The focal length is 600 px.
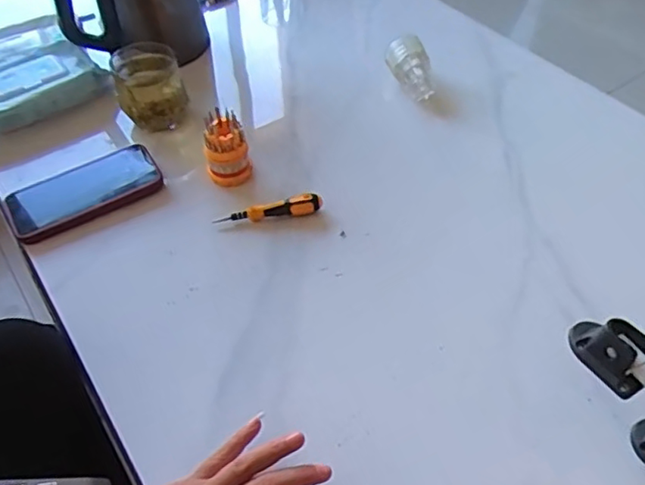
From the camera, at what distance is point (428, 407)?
0.496 metres

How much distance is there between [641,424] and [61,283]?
0.543 metres

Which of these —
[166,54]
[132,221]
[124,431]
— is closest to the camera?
[124,431]

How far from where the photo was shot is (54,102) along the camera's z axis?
761 mm

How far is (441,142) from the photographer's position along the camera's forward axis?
28.08 inches

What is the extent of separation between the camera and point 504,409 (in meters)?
0.492

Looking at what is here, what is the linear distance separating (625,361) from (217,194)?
425 millimetres

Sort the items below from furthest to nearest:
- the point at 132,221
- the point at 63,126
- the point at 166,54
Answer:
the point at 63,126 > the point at 166,54 > the point at 132,221

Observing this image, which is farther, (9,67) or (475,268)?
(9,67)

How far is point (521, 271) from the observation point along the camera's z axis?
580 mm

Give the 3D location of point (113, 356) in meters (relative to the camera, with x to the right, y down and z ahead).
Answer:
(-0.194, 0.106, 0.556)

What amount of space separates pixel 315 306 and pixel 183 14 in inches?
19.24

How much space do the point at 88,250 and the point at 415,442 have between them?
38.5 centimetres

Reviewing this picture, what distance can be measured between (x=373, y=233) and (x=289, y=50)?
614 millimetres

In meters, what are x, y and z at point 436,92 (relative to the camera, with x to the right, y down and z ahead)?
(0.145, -0.190, 0.760)

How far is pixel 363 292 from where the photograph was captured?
569mm

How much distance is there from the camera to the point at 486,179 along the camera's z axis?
2.159 feet

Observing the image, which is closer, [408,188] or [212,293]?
[212,293]

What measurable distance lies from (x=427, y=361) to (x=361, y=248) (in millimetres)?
138

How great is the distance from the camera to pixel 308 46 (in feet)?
3.475

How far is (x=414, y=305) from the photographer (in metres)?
0.557

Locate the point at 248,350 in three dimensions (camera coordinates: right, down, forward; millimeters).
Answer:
(-66, 97, 537)
